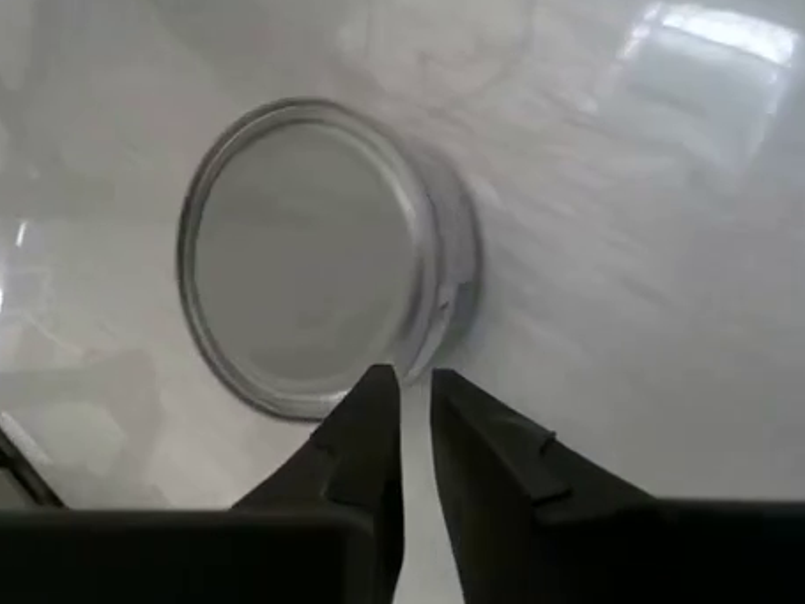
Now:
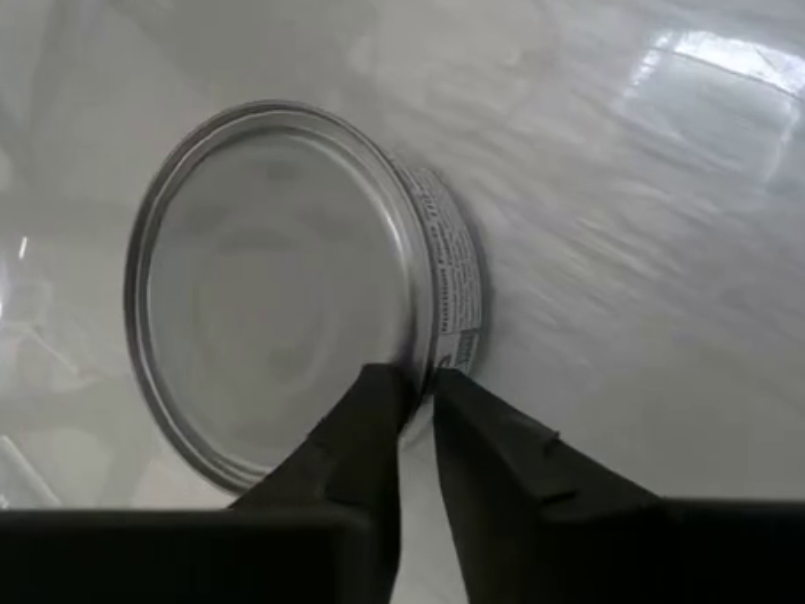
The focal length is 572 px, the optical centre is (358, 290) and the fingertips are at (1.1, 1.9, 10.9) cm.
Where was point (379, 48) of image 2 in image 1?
[371, 33]
